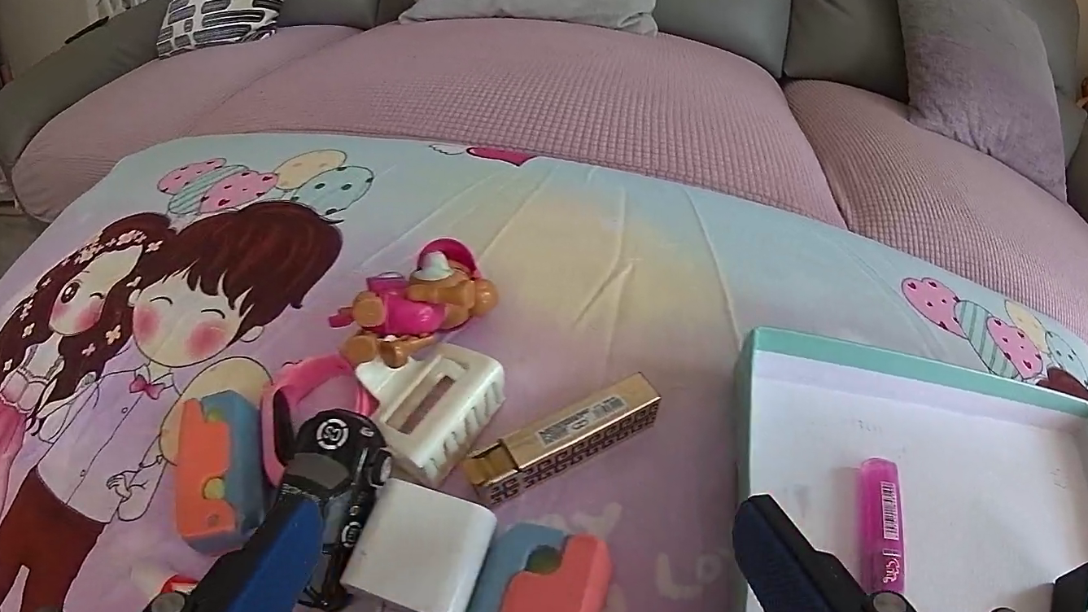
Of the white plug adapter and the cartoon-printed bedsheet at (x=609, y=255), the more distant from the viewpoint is the cartoon-printed bedsheet.
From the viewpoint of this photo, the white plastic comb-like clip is 18cm away.
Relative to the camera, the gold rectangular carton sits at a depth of 18cm.
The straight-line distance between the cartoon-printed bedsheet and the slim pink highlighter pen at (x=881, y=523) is 20cm.
